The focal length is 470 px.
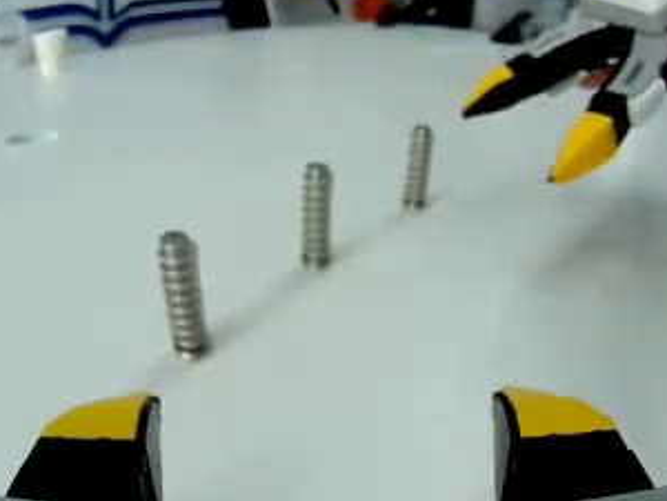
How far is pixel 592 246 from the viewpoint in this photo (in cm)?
29.0

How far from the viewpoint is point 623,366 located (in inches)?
7.70

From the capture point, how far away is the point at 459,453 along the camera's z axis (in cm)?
16.3

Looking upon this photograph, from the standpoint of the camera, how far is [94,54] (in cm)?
90.0

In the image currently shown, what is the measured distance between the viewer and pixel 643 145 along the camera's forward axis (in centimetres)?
49.3

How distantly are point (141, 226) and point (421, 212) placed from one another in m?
0.190

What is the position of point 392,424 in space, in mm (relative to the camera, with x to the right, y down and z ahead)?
(23, 68, 175)

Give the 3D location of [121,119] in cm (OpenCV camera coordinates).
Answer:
(-24.3, -14.4, 48.4)

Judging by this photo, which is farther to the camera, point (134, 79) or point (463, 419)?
point (134, 79)

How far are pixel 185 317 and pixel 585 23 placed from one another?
1.061ft

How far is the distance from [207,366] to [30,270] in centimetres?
13.6

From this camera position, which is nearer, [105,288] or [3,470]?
[3,470]

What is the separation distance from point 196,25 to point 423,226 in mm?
2510

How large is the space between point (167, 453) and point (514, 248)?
0.231 meters

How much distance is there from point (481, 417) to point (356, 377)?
5.5cm

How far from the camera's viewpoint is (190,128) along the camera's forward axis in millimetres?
459

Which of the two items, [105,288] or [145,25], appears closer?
[105,288]

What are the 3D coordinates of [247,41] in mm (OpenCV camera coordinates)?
(-205, -494, 1031)

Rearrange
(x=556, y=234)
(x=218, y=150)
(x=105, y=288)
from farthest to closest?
(x=218, y=150)
(x=556, y=234)
(x=105, y=288)

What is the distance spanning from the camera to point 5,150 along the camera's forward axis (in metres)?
0.394

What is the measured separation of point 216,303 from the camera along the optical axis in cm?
23.3

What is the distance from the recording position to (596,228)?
31.0 centimetres

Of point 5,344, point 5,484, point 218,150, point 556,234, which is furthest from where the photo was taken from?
point 218,150
